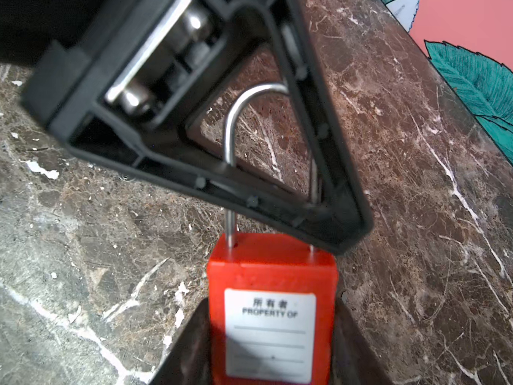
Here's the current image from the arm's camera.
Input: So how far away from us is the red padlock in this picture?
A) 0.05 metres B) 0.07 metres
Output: B
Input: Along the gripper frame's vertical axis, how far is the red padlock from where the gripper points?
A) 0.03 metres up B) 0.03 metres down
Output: A
